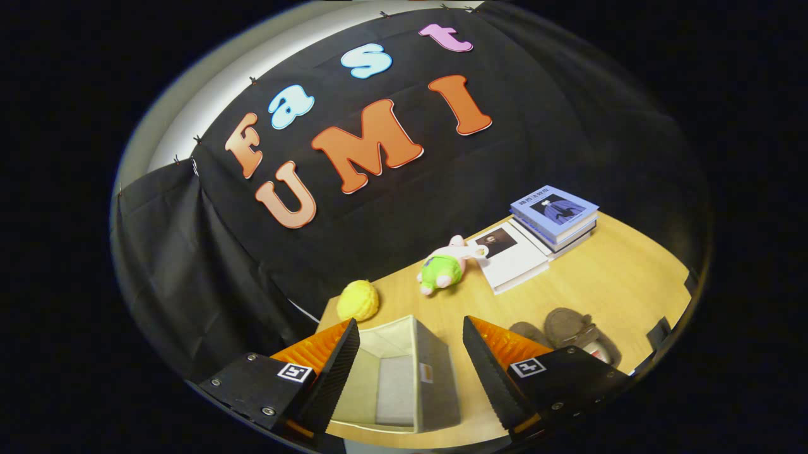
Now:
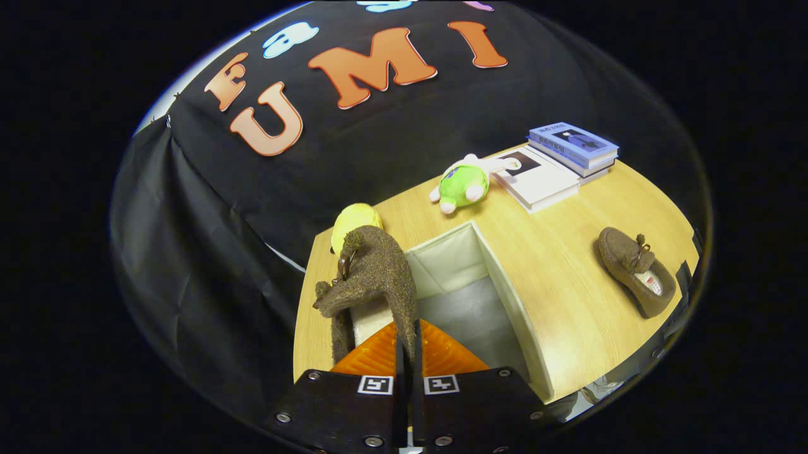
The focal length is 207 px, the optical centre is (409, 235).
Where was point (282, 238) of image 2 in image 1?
[302, 295]
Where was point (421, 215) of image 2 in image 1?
[410, 292]
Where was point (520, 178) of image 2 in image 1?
[492, 260]
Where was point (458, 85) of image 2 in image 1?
[446, 160]
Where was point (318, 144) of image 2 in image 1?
[330, 222]
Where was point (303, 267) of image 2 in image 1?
[318, 321]
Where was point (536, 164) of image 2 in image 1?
[513, 242]
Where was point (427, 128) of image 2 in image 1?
[421, 209]
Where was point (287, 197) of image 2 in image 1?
[307, 263]
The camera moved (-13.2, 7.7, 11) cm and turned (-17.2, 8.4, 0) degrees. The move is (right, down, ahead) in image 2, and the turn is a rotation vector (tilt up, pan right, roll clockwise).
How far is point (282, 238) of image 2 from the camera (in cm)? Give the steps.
Same point in image 1: (302, 295)
Lens distortion: too large to triangulate
Estimated depth ≈ 95.1 cm
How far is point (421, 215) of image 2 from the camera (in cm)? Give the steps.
Same point in image 1: (410, 292)
Lens distortion: too large to triangulate
Estimated depth ≈ 59.0 cm
